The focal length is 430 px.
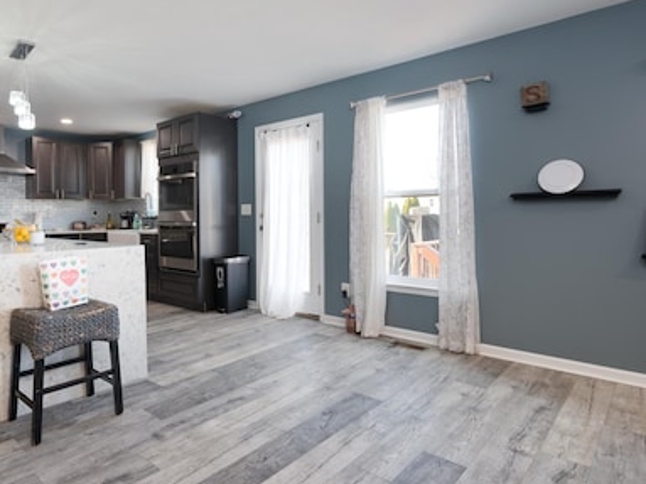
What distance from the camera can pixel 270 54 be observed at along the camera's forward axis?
350 cm

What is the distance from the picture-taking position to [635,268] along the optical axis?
3234mm

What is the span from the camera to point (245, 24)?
9.47 ft

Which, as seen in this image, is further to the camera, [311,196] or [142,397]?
[311,196]

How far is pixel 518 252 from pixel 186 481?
2.84 metres

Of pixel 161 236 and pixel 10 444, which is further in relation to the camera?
pixel 161 236

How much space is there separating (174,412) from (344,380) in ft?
3.86

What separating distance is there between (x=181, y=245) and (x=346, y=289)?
207 cm

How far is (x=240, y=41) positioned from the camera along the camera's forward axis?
3.17 m

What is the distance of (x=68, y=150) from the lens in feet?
19.4

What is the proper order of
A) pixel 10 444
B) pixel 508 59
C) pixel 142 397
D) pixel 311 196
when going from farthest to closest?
pixel 311 196 → pixel 508 59 → pixel 142 397 → pixel 10 444

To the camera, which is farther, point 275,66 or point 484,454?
point 275,66

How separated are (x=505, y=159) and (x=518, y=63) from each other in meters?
0.73

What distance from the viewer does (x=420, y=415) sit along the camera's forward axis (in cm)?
264

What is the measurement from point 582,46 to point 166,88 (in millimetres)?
3550

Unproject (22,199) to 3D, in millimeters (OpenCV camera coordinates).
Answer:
(-4514, -623, 5621)

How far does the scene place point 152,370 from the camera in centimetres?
300

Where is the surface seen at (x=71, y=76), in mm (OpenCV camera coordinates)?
(-2397, -1578, 3561)

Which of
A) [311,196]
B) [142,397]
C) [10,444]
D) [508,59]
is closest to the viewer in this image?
[10,444]

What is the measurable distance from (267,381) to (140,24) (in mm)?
2635

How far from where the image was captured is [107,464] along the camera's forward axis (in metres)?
1.89

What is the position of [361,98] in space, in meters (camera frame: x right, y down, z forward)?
(0.34, -1.41, 4.18)

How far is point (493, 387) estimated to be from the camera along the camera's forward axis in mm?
3117
